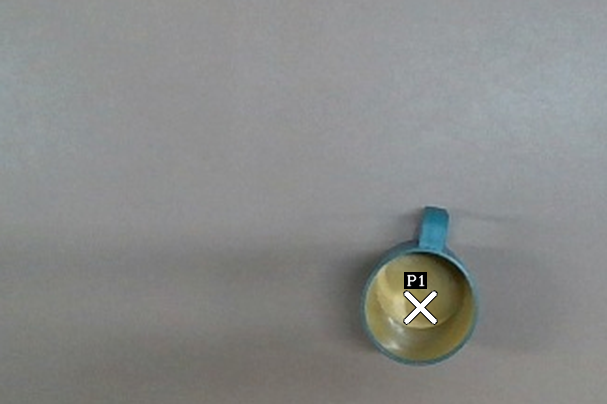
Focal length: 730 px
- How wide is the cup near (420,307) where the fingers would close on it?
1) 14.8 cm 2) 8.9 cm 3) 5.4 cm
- 2) 8.9 cm
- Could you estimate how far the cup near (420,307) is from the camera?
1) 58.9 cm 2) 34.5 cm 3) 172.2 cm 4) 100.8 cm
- 1) 58.9 cm
